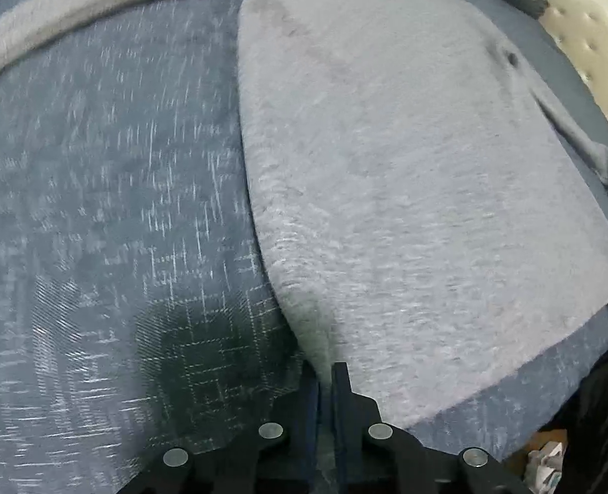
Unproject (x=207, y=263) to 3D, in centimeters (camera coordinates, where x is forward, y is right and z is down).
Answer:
(14.1, -4.6, 0.7)

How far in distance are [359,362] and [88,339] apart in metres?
0.13

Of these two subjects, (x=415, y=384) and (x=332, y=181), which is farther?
(x=332, y=181)

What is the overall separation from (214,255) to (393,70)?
0.684 feet

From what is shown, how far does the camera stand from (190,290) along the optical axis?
13.4 cm

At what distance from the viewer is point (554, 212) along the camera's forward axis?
0.26 meters

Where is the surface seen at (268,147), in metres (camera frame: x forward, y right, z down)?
(0.159, -0.019, -0.054)

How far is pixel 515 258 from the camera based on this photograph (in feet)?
0.68

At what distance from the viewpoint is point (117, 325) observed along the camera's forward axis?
0.12 meters

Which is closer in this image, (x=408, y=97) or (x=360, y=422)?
(x=360, y=422)

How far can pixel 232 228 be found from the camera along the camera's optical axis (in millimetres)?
151

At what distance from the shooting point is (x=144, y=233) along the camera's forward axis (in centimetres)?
13.6

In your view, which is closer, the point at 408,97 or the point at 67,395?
the point at 67,395

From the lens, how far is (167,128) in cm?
16.0

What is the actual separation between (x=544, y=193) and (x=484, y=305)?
197 millimetres

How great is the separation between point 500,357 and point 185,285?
0.20 m

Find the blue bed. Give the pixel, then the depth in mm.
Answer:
(72, 207), 126 mm

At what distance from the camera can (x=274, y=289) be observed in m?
0.14
